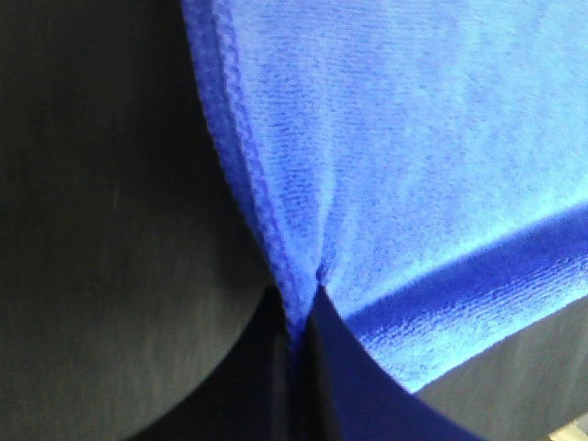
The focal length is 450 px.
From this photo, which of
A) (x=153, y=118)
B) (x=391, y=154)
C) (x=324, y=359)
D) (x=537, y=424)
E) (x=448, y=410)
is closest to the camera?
(x=324, y=359)

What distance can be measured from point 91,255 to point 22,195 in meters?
0.022

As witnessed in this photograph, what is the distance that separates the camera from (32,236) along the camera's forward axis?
0.108 metres

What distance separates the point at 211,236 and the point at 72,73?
0.055 metres

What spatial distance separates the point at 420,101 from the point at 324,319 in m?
0.076

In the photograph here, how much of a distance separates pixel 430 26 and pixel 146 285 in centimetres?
10.9

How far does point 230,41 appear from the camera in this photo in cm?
10.6

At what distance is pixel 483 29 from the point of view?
14.1cm

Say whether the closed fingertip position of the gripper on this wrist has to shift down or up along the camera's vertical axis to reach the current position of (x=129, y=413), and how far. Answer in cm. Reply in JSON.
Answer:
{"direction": "down", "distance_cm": 3.3}

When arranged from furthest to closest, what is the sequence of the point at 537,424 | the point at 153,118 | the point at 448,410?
the point at 537,424
the point at 448,410
the point at 153,118

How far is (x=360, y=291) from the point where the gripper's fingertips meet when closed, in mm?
33

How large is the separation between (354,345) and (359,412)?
0.87 inches

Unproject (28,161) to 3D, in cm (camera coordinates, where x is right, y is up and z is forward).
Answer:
(-5.9, 0.9, 10.2)

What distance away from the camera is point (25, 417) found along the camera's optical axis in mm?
124

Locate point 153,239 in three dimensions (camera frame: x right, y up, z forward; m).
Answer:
(-0.037, -0.010, 0.122)

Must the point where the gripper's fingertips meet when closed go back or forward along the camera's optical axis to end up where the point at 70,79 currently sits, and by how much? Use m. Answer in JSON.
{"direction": "back", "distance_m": 0.021}

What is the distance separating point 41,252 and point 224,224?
46 mm

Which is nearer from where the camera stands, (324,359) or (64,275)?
(324,359)

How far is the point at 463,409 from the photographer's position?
23.9 cm

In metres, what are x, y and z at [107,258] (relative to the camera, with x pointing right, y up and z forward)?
(-0.048, -0.015, 0.118)

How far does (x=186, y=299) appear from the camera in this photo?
0.134 m

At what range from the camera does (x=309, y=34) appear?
115 millimetres

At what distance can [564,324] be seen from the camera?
25.6cm

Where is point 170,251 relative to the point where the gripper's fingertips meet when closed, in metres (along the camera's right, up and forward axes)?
(-0.034, 0.018, 0.005)

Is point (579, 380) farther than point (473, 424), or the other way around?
point (579, 380)

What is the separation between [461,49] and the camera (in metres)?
0.140

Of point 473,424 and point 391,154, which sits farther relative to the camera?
point 473,424
